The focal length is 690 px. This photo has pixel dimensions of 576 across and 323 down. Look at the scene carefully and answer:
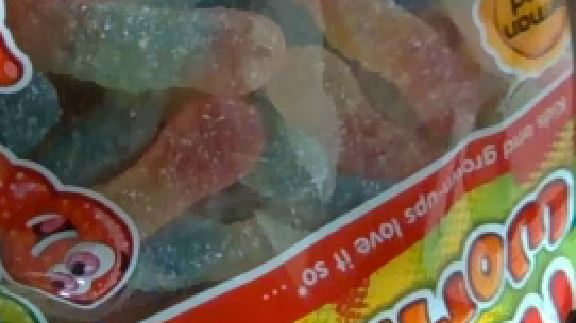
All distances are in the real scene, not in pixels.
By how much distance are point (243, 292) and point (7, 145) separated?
0.04 meters

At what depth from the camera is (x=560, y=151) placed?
0.12 metres

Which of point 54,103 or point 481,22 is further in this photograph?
point 481,22

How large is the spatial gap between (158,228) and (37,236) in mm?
16

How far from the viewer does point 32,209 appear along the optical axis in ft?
0.28

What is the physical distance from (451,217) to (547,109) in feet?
0.08

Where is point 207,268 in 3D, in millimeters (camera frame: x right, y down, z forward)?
(-12, 15, 98)

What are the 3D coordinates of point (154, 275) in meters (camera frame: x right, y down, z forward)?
(-0.019, 0.016, 0.096)

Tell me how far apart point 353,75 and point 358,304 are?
0.120 feet

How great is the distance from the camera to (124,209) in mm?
91

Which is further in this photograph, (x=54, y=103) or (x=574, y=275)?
(x=574, y=275)

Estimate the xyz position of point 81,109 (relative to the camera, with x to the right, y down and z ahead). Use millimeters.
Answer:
(-26, -6, 84)

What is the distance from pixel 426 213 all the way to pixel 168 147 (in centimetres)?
4.4

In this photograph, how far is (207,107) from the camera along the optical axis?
3.55 inches

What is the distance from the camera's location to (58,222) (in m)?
0.09

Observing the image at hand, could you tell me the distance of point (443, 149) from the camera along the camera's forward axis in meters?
0.11

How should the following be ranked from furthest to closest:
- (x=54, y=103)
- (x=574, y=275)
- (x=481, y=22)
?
1. (x=574, y=275)
2. (x=481, y=22)
3. (x=54, y=103)

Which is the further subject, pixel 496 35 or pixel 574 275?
pixel 574 275

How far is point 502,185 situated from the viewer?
117mm

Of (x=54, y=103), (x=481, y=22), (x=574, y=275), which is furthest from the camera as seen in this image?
(x=574, y=275)

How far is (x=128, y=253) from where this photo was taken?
93 mm

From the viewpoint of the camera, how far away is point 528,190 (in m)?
0.12

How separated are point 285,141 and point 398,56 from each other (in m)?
0.02
